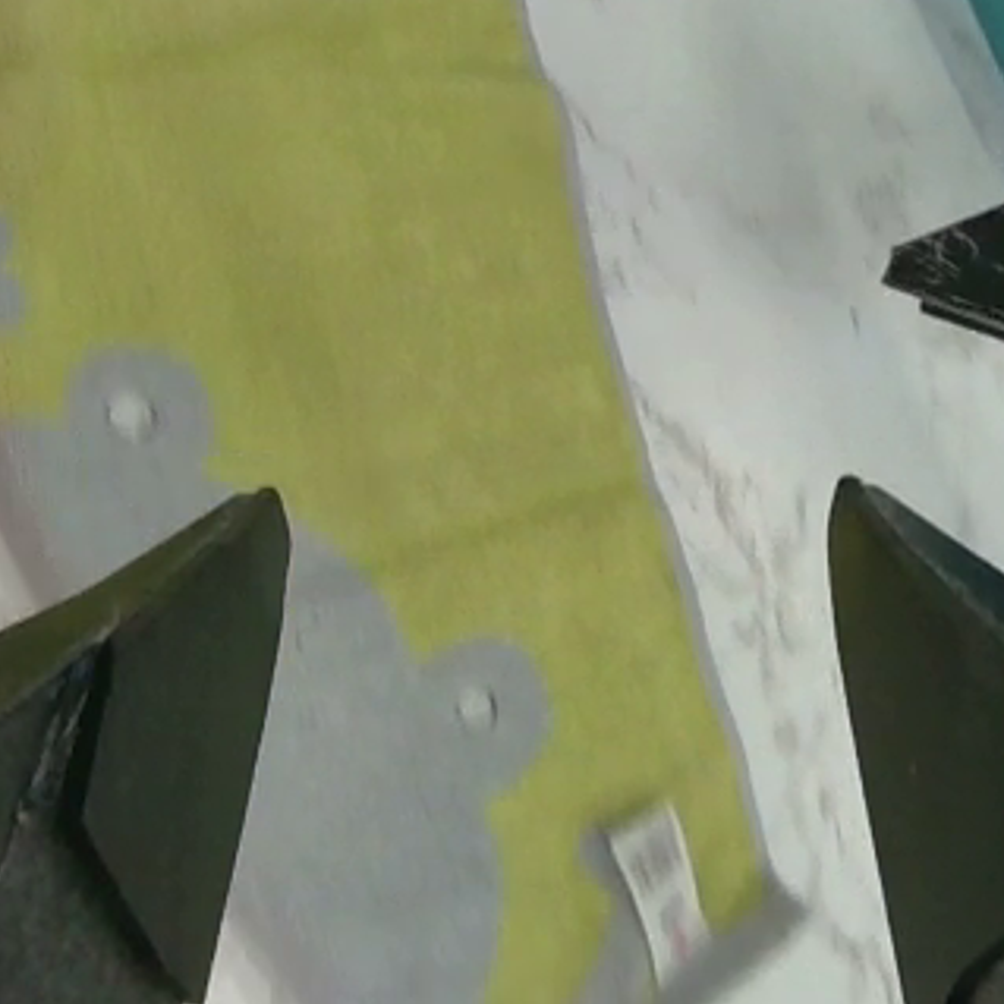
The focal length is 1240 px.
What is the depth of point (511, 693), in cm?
40.1
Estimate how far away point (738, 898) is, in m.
0.430
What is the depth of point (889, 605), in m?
0.125
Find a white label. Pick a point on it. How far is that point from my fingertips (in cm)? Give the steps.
Where the fingertips would meet: pixel (552, 515), depth ≈ 14.9 cm
White label: pixel (649, 851), depth ≈ 41.5 cm
Ahead = object depth - fingertip depth = 41.5 - 14.9 = 26.6 cm
Right of the fingertips ≈ 3.0 cm
Down from the fingertips ≈ 14.7 cm
Straight-line distance = sqrt(ahead^2 + right^2 + down^2) = sqrt(26.6^2 + 3.0^2 + 14.7^2) = 30.5 cm
